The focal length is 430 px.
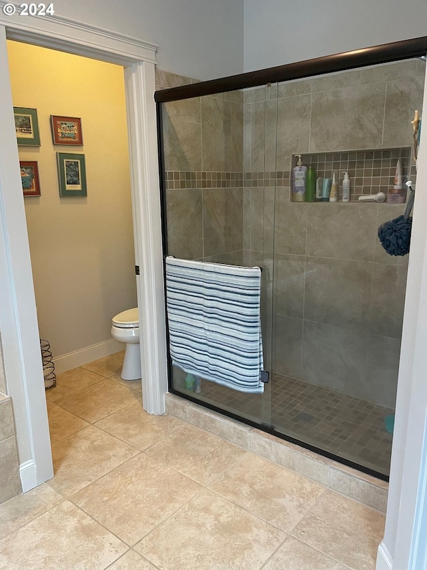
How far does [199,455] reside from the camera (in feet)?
7.72

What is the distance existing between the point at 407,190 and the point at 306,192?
2.14ft

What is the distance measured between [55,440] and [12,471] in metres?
0.48

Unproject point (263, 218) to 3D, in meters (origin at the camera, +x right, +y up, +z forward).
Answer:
(0.29, 0.39, 2.49)

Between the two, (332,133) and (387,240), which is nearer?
(387,240)

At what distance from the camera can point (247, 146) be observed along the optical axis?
265cm

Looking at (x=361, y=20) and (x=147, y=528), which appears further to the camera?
(x=361, y=20)

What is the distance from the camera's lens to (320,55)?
2625 mm

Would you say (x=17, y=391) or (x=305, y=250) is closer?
(x=17, y=391)

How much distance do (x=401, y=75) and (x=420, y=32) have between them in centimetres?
48

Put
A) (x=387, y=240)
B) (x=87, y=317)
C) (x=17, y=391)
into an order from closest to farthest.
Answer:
(x=387, y=240), (x=17, y=391), (x=87, y=317)

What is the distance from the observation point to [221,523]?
1875mm

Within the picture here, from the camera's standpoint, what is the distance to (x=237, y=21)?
9.45 ft

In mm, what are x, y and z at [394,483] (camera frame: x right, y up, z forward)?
(639, -699, 1508)

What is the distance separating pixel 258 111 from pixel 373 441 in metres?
1.86

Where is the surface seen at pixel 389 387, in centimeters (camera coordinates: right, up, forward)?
(94, -55, 229)

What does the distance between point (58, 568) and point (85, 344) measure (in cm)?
207

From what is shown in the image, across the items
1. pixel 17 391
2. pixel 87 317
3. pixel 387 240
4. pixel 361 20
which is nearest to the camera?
pixel 387 240

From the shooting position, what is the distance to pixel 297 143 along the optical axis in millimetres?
2559

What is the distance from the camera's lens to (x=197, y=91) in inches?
91.1

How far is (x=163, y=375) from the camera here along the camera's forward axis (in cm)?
276

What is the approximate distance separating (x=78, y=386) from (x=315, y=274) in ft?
6.32

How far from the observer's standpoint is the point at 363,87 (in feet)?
7.30
